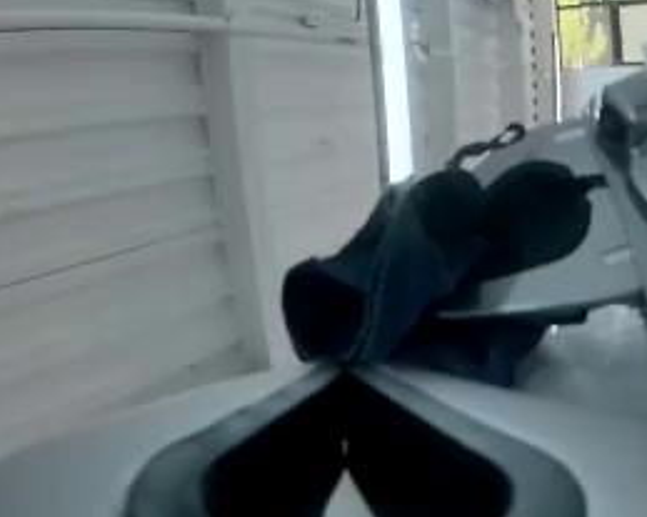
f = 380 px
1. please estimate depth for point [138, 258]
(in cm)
115.5 centimetres
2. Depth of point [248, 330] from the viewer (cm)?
144.2 centimetres
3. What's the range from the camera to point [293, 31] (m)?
1.344 metres
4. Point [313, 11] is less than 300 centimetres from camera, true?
yes
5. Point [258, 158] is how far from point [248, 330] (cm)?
66.0 centimetres
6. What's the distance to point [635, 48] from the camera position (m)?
3.428 metres
